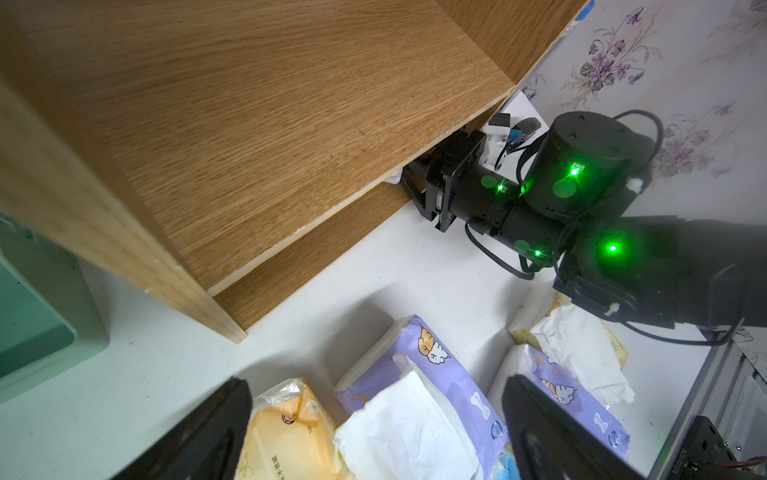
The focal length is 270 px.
(1) Which way must you shift to be aligned with the purple pack at column 411, row 339: left or right?
Solution: Right.
(2) The purple pack at column 411, row 339 is how far from the camera?
Solution: 253 millimeters.
